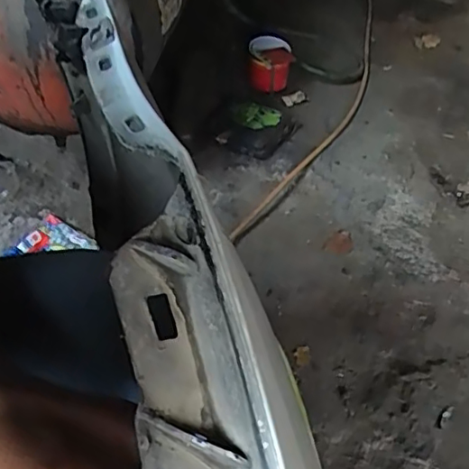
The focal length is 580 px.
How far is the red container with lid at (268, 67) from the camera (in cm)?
101.0
